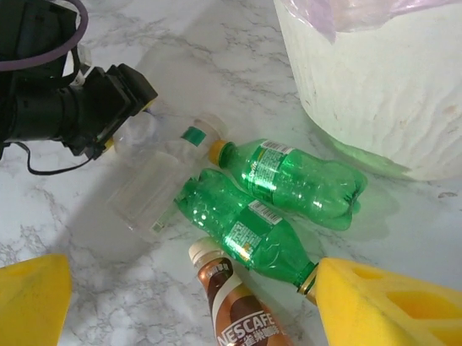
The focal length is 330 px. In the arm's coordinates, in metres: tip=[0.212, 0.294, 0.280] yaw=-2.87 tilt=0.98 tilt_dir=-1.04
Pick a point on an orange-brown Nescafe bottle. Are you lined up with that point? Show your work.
Orange-brown Nescafe bottle: at (243, 321)
Spot straight below the gripper: (293, 312)
Offset right in the image ≈ -0.035 m
Offset up in the image ≈ -0.008 m
Image right, in the arm's axes = (cos(yaw), sin(yaw)) = (cos(-2.87), sin(-2.87)) = (-0.963, -0.268)
Image up, in the arm's axes = (-sin(yaw), cos(yaw)) = (0.268, -0.963)
Move = offset right * image right + offset up * image up = -0.035 * (-0.963, -0.268) + (-0.008) * (0.268, -0.963) = (0.032, 0.017) m
New position = tip + move = (0.212, 0.294) + (0.032, 0.017) = (0.244, 0.311) m
Length of the move = sqrt(0.032^2 + 0.017^2) = 0.036 m
Lined up (within 0.02 m)? 0.036 >= 0.02, so no
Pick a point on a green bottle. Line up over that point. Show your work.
Green bottle: at (291, 181)
Spot straight below the gripper: (293, 312)
Offset right in the image ≈ 0.018 m
Offset up in the image ≈ 0.107 m
Image right, in the arm's axes = (cos(yaw), sin(yaw)) = (cos(-2.87), sin(-2.87)) = (-0.963, -0.268)
Image up, in the arm's axes = (-sin(yaw), cos(yaw)) = (0.268, -0.963)
Move = offset right * image right + offset up * image up = 0.018 * (-0.963, -0.268) + 0.107 * (0.268, -0.963) = (0.011, -0.108) m
New position = tip + move = (0.212, 0.294) + (0.011, -0.108) = (0.223, 0.186) m
Length of the move = sqrt(0.011^2 + (-0.108)^2) = 0.109 m
Lined up before moving (within 0.02 m)? 0.109 >= 0.02, so no
